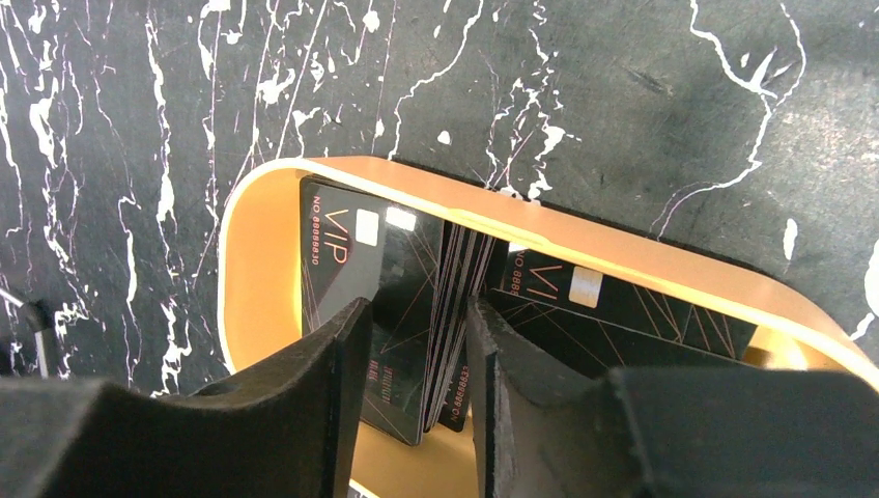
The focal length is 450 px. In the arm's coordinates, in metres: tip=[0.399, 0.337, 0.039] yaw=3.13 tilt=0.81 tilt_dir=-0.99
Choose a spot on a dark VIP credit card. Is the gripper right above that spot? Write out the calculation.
Dark VIP credit card: pixel (370, 239)
Going straight down, the gripper lands at: (416, 306)
Error right in the image ≈ -0.006 m
Error up in the image ≈ 0.025 m
Image right, in the arm's axes = (cos(yaw), sin(yaw)) = (cos(3.13), sin(3.13)) = (-1.000, 0.012)
Image up, in the arm's axes = (-sin(yaw), cos(yaw)) = (-0.012, -1.000)
Move = error right × image right + error up × image up = -0.006 × (-1.000, 0.012) + 0.025 × (-0.012, -1.000) = (0.006, -0.025) m
Target = tip + move = (0.399, 0.337) + (0.006, -0.025) = (0.405, 0.312) m
Length of the move = √(0.006² + (-0.025)²) = 0.026 m
Lined up (within 0.02 m)? 0.026 ≥ 0.02, so no
